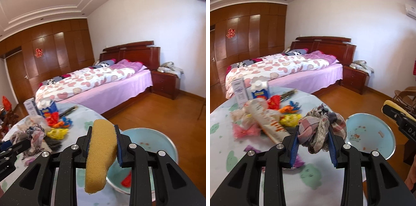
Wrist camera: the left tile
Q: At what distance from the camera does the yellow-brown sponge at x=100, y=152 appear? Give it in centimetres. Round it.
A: Roughly 8 centimetres
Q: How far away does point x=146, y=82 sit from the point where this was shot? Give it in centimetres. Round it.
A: Roughly 166 centimetres
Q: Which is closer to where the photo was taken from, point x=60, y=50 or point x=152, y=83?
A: Point x=152, y=83
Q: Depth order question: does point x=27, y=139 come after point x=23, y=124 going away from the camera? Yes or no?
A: No
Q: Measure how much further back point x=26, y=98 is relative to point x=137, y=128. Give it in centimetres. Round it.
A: Roughly 265 centimetres
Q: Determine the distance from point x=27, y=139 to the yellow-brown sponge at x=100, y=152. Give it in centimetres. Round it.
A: Roughly 14 centimetres
